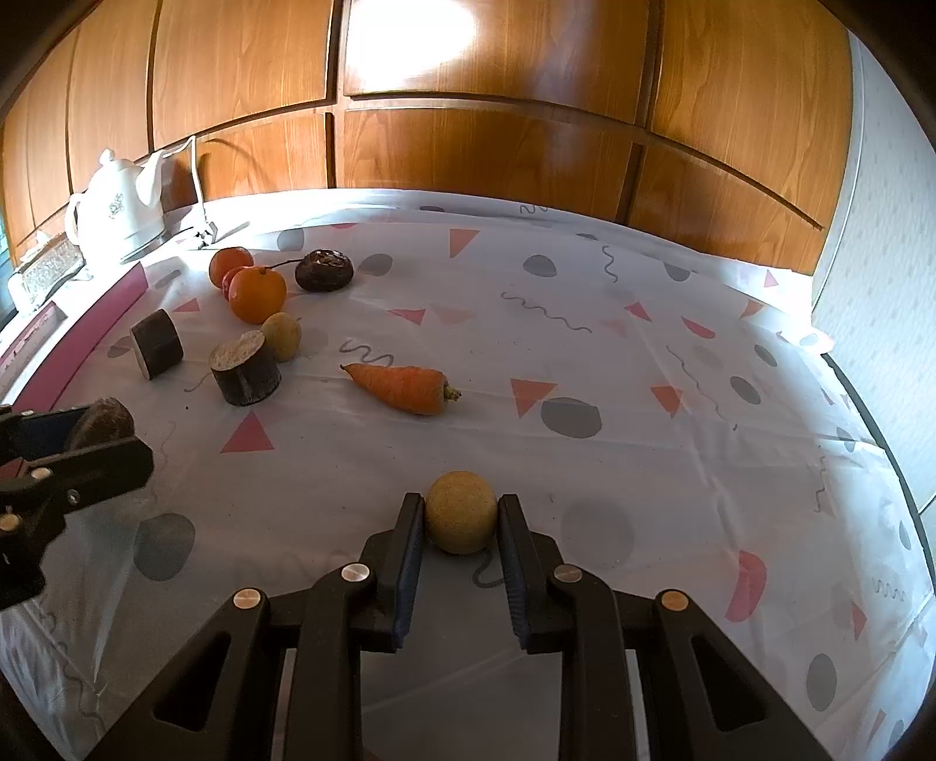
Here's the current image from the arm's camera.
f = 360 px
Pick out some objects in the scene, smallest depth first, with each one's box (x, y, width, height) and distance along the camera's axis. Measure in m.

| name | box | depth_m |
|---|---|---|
| dark cylindrical vegetable piece | [209, 331, 72, 75] | 0.143 |
| orange carrot | [340, 363, 120, 53] | 0.153 |
| dark cylindrical vegetable piece | [295, 249, 59, 43] | 0.231 |

